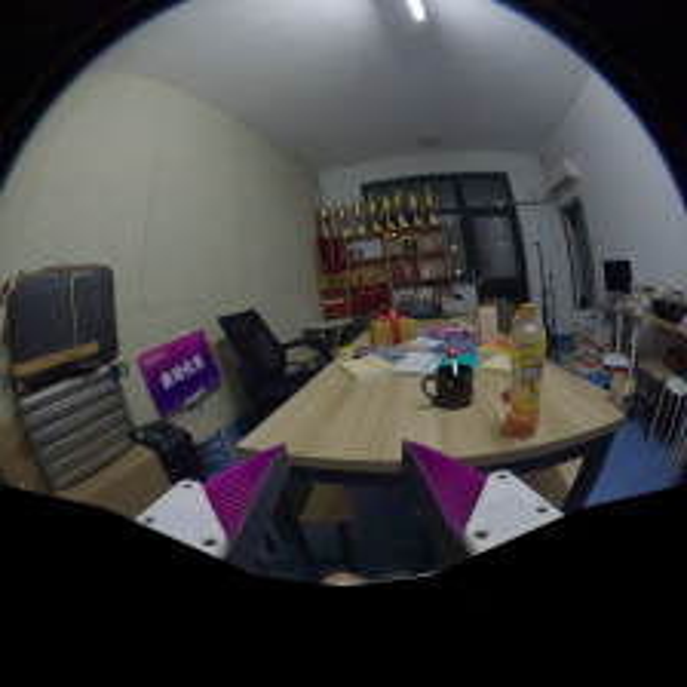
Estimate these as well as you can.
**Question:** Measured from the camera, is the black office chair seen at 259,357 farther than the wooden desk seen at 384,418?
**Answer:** yes

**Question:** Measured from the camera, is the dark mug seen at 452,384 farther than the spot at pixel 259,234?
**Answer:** no

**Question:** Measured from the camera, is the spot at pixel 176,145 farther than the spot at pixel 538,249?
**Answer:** no

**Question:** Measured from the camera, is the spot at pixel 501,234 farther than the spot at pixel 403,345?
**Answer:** yes

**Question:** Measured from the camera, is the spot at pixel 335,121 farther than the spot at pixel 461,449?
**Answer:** yes

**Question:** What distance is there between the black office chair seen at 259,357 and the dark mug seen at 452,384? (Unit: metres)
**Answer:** approx. 1.59m

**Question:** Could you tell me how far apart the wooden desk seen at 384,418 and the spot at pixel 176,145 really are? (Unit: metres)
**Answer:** approx. 2.16m

